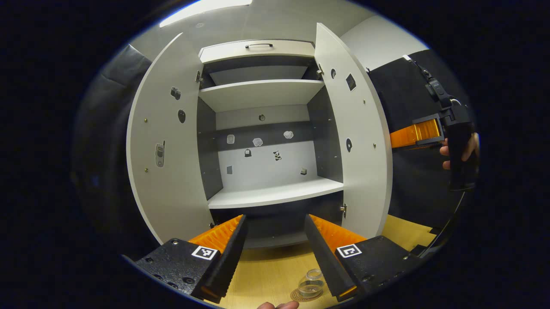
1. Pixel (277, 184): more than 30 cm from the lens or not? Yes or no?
Yes.
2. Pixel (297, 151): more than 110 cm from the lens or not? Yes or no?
No.
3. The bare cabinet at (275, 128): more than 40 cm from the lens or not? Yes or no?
Yes.
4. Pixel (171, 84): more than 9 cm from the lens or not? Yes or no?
Yes.
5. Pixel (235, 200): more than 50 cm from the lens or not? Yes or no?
No.
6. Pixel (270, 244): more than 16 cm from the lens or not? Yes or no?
Yes.
